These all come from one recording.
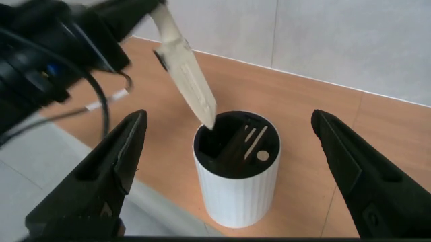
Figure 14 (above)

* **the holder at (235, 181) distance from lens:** 13.3 in
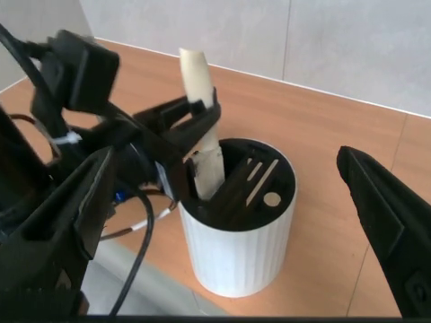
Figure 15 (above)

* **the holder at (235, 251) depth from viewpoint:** 14.0 in
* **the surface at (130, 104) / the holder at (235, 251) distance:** 24.9 in
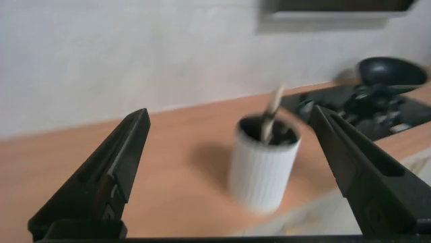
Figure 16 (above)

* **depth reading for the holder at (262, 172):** 19.6 in
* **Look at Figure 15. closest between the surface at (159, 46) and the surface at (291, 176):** the surface at (291, 176)
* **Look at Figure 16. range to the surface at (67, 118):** 31.7 in
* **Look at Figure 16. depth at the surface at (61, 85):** 29.4 in
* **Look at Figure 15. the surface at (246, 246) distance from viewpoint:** 13.8 in
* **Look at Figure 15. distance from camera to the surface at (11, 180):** 8.4 in
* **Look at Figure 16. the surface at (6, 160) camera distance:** 24.6 in
